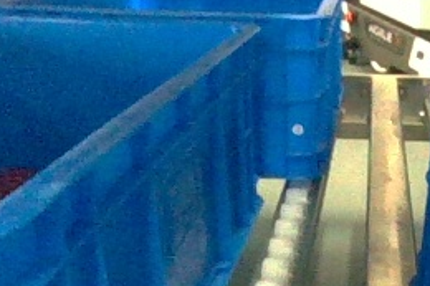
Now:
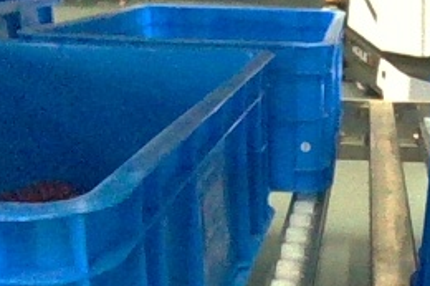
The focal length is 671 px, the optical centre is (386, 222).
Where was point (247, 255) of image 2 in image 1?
[228, 254]
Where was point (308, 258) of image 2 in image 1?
[299, 255]
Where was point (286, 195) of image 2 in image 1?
[278, 183]
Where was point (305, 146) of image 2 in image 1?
[297, 128]
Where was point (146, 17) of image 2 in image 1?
out of view
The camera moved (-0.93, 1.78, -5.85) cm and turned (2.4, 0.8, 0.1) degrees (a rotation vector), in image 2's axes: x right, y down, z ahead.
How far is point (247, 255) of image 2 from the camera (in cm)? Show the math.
Match in image 1: (228, 254)
Lens distortion: small
Without the rotation = (228, 254) rotated by (-2.4, -0.8, -0.1) degrees = (218, 283)
Shift in x = 218 - 247 = -29 px
Pixels from centre = 218 - 386 = -168 px
Depth = (focal length × move right - pixels from centre × move ahead) / shift = (671 × (-0.93) - (-168) × (-5.85)) / (-29) = (-624.03 - 982.8) / (-29) = -1606.83 / (-29) = 55.4 cm
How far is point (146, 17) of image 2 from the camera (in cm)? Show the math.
Match in image 1: out of view, so can't triangulate
Depth ≈ 100.6 cm
